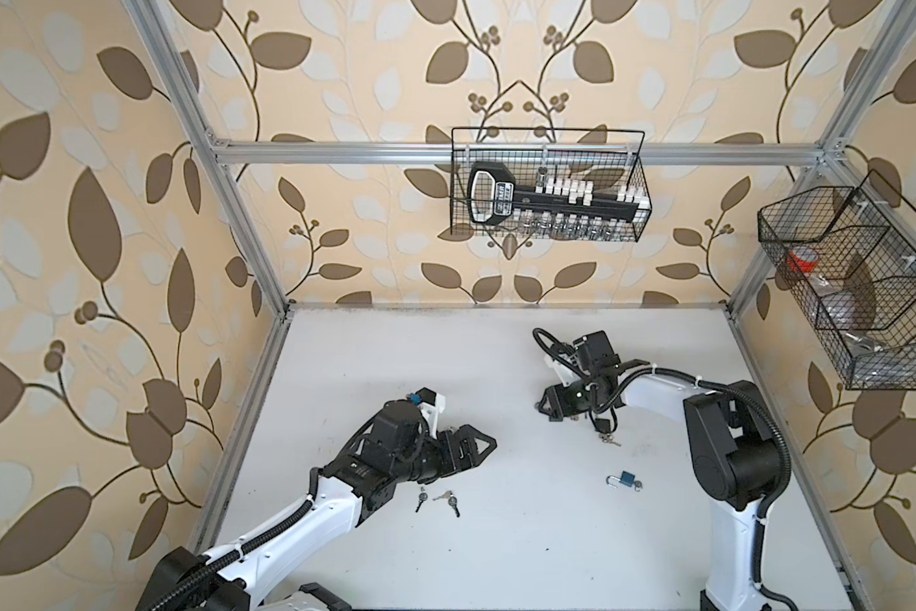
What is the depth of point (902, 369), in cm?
65.6
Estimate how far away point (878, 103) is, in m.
0.830
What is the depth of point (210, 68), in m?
0.845
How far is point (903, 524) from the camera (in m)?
0.775
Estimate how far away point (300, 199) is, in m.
1.037
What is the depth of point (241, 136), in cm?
93.4
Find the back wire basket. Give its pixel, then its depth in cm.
(543, 184), 83.5 cm
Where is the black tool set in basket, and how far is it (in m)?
(494, 195), 0.859 m
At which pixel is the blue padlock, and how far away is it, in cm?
(624, 480), 92.7 cm
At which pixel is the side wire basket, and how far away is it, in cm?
(894, 308), 74.3 cm
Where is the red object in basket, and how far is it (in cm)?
(803, 258), 89.8 cm
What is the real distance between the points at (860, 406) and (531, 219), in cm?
69.7
